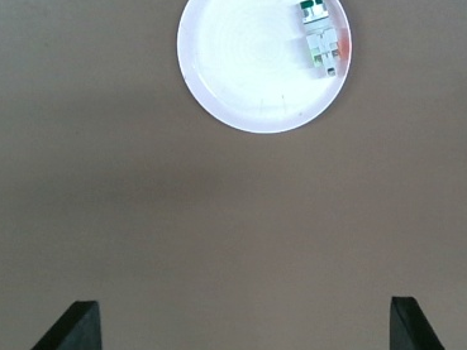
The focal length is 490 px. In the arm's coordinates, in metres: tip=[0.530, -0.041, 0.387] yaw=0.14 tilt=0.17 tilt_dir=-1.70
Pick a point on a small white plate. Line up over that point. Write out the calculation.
Small white plate: pixel (248, 71)
Spot straight below the gripper: (286, 91)
Offset right in the image ≈ -0.041 m
Offset up in the image ≈ 0.023 m
Image right, in the arm's axes = (cos(yaw), sin(yaw)) = (cos(0.14), sin(0.14)) = (0.990, 0.140)
Image up, in the arm's axes = (-sin(yaw), cos(yaw)) = (-0.140, 0.990)
Move = offset right × image right + offset up × image up = -0.041 × (0.990, 0.140) + 0.023 × (-0.140, 0.990) = (-0.044, 0.017) m
New position = tip + move = (0.530, -0.041) + (-0.044, 0.017) = (0.486, -0.024) m
Distance to move = √((-0.044)² + 0.017²) = 0.047 m
Already lined up (within 0.02 m)? 0.047 ≥ 0.02, so no
